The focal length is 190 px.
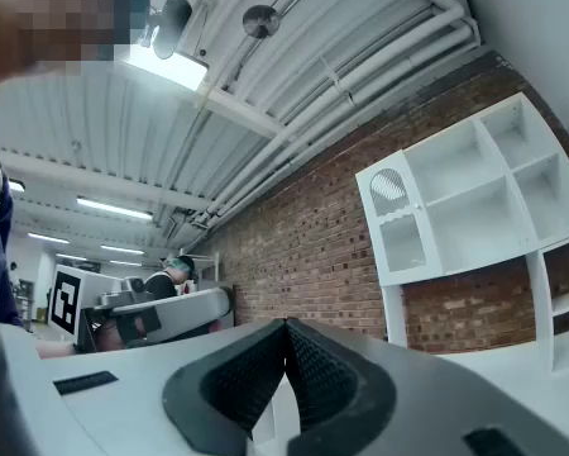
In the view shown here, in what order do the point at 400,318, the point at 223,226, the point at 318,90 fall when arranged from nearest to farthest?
the point at 400,318 → the point at 318,90 → the point at 223,226

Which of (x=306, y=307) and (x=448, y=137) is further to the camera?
(x=306, y=307)

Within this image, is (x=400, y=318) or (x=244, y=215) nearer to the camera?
(x=400, y=318)

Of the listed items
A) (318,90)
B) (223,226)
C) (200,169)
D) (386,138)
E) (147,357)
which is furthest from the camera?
(223,226)

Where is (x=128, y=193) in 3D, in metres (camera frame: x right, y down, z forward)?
(-2.374, -0.501, 2.408)

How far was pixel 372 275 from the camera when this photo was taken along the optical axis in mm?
1219

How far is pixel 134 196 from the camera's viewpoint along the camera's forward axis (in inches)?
98.85

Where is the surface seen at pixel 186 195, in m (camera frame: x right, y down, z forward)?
(-1.601, -0.514, 2.893)

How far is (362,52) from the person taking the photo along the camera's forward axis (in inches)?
44.04

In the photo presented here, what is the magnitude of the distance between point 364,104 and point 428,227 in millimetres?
1096

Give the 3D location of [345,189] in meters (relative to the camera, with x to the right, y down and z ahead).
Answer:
(0.502, -0.314, 1.496)

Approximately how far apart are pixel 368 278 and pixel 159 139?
247.3cm

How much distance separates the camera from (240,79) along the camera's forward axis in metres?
1.336

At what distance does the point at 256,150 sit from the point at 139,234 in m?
3.672

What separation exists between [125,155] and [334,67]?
8.356 ft

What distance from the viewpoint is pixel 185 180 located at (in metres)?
2.598

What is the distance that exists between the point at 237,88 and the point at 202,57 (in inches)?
15.37

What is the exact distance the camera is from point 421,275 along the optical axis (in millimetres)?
725

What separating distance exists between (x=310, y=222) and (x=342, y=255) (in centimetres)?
45.3

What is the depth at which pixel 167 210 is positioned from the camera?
3333 mm

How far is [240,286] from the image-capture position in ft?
8.107

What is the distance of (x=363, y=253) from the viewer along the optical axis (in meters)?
1.294

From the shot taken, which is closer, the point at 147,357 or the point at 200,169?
the point at 147,357
